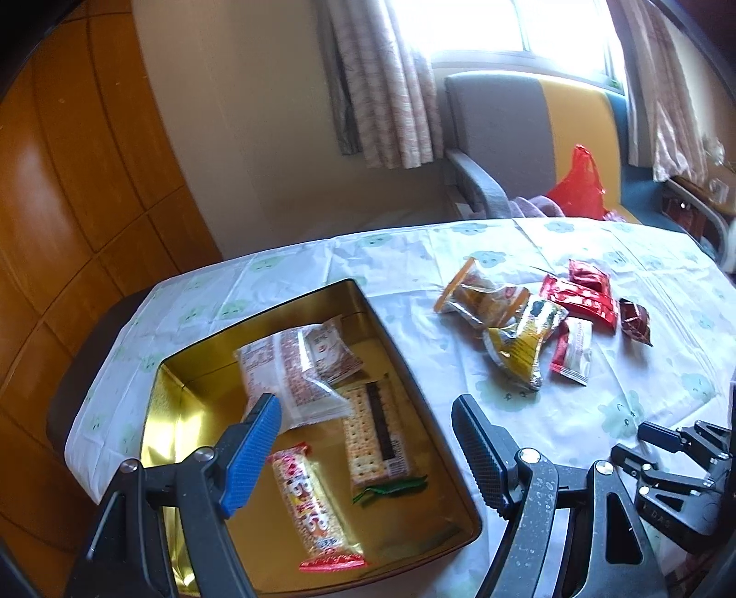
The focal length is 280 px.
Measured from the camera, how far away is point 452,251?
40.7 centimetres

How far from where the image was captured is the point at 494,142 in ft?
2.697

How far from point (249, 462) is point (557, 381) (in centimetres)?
26.8

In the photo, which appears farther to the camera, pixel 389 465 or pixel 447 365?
pixel 447 365

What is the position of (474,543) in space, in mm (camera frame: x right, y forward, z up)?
(79, 145, -160)

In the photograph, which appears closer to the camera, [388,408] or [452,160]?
[388,408]

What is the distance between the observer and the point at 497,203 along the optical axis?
23.05 inches

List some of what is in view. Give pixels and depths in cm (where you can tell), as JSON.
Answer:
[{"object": "cracker pack", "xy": [375, 433], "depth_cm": 21.2}, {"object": "red-ended stick pack", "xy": [308, 502], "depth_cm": 17.4}, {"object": "gold-lined box", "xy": [411, 385], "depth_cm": 21.1}, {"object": "clear bag", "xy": [294, 367]}]

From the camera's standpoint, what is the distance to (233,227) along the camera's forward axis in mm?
1531

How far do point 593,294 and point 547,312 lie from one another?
104 mm

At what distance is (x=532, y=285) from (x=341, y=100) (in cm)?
114.4

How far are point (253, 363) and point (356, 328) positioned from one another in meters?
0.126

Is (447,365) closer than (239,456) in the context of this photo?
No

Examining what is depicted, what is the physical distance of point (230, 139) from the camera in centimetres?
114.0

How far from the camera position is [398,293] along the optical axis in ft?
1.183

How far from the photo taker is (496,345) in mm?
249

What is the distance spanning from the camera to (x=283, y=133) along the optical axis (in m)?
1.123

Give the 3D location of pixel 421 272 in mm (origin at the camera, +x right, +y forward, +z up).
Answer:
(77, 383, 67)
